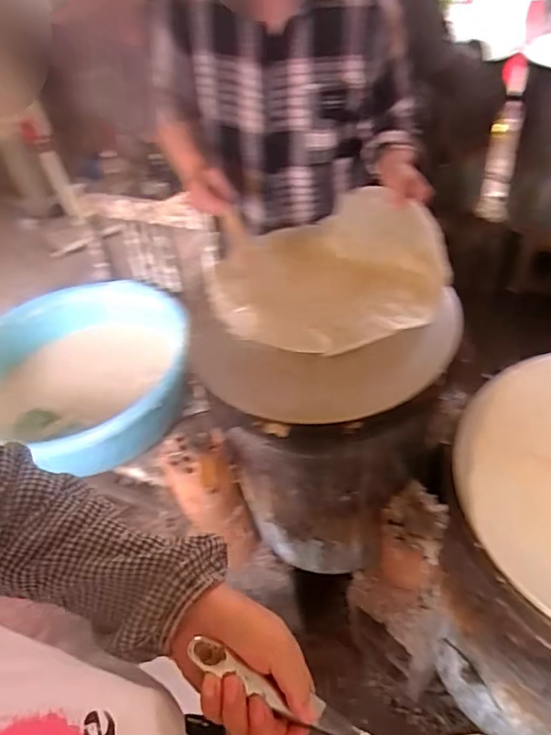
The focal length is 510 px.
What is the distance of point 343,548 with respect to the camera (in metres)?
0.906

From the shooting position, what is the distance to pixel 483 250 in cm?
194.2

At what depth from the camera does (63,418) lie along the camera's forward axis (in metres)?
1.231

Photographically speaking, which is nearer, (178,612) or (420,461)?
(178,612)

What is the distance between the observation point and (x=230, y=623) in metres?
0.343

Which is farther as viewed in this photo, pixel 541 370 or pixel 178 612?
pixel 541 370

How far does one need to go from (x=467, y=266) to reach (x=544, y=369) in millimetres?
1499

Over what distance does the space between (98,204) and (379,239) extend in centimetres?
78.2

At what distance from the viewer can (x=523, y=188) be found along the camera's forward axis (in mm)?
1719

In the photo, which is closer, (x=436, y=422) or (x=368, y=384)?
(x=368, y=384)

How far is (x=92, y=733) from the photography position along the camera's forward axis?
0.866 ft

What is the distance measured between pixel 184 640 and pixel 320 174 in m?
0.892

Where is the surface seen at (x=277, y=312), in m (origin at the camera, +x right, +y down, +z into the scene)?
(0.008, -0.084, 0.784)

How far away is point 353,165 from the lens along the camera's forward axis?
1.032 meters

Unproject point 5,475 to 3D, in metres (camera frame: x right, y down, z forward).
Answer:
(-0.190, 0.077, 0.385)

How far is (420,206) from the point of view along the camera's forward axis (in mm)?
830

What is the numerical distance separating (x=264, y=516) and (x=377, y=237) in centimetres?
53.2

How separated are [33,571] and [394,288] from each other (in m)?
0.603

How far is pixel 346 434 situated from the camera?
641mm

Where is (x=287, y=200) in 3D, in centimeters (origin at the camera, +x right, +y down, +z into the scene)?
(3.3, -34.8, 107.9)

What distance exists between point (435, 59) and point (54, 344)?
1.137 meters

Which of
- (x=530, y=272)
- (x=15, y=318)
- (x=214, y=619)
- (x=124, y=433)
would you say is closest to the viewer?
(x=214, y=619)

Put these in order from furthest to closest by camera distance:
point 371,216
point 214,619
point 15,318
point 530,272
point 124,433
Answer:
point 530,272, point 15,318, point 124,433, point 371,216, point 214,619
